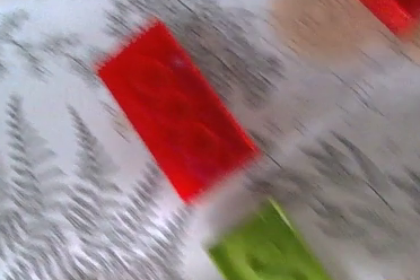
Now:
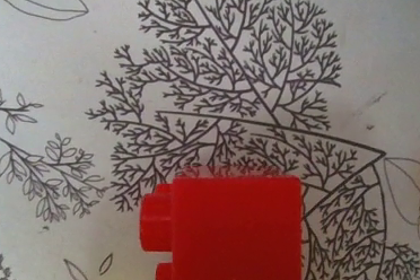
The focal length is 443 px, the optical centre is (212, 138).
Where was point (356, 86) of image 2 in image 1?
out of view
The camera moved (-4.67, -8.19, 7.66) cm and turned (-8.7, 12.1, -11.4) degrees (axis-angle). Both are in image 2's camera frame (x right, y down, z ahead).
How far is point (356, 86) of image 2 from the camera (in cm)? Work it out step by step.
In image 1: out of view, so can't triangulate
Depth ≈ 9.6 cm
